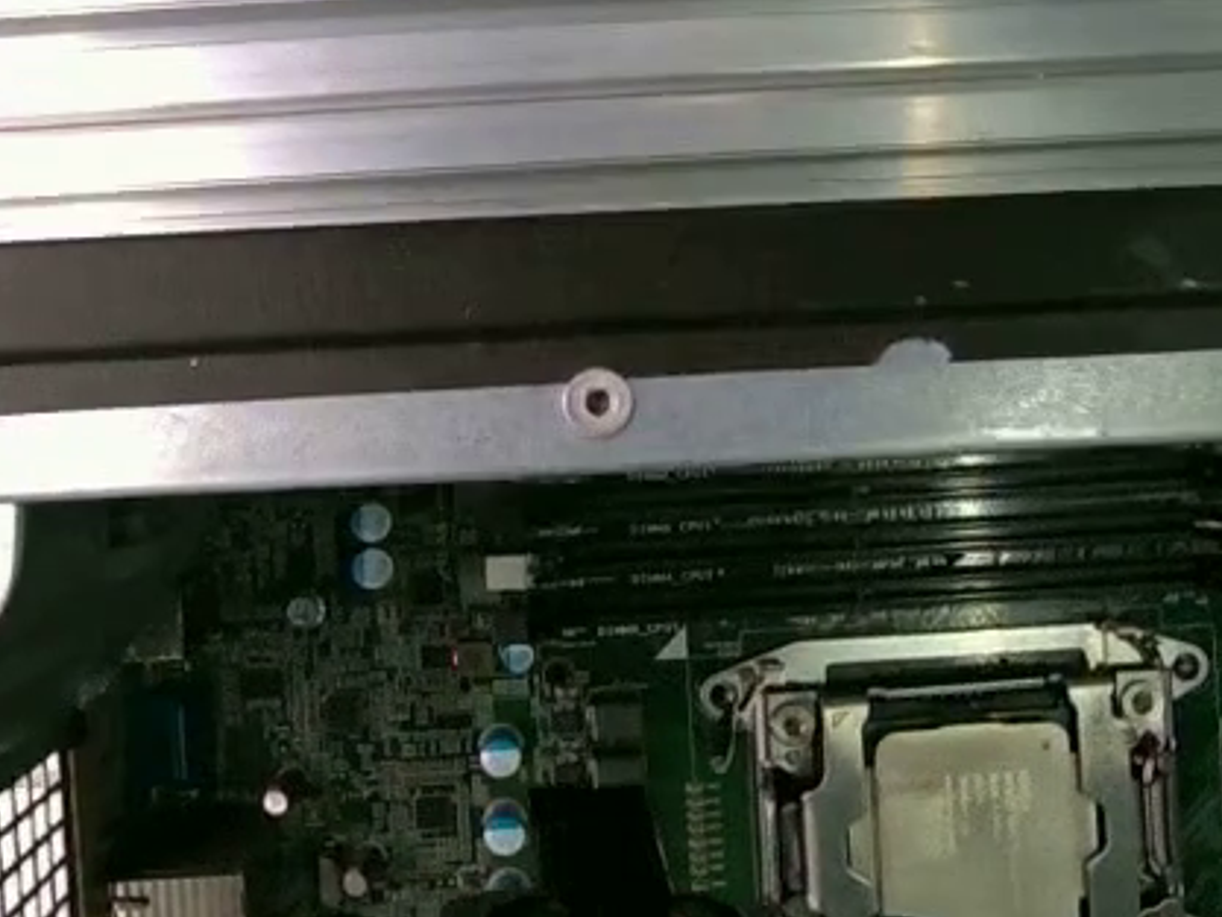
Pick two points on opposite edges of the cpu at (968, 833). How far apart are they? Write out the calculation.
Physical size: about 4.3 cm
Edge pixels: (874, 833), (1094, 833)
Size in the image = 1094 - 874 = 220 px
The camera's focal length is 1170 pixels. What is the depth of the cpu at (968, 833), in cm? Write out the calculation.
Depth = focal length * physical size / size in the image = 1170 * 4.3 / 220 = 22.9 cm
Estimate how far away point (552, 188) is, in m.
0.263
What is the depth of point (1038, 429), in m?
0.083
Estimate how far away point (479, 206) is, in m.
0.265
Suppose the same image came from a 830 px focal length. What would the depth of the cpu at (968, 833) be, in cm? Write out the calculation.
Depth = focal length * physical size / size in the image = 830 * 4.3 / 220 = 16.2 cm
